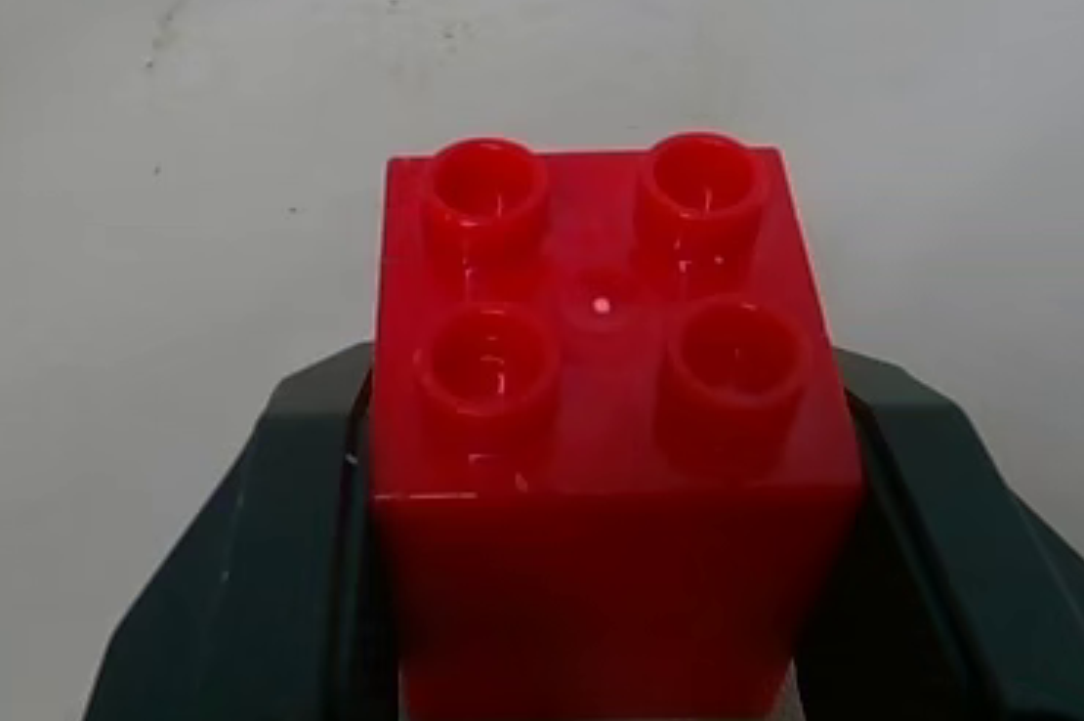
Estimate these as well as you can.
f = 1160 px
Prompt: What's the actual width across the red cube at <613, 446>? Tell me briefly.
Response: Edge to edge, the red cube at <613, 446> spans 0.029 metres.

Prompt: Estimate how far from the lens the red cube at <613, 446> is. Tell me briefly.
Response: From the viewpoint of this photo, the red cube at <613, 446> is 0.071 metres away.

Prompt: What does the red cube at <613, 446> measure lengthwise? Tell me briefly.
Response: The overall length of the red cube at <613, 446> works out to 0.044 metres.

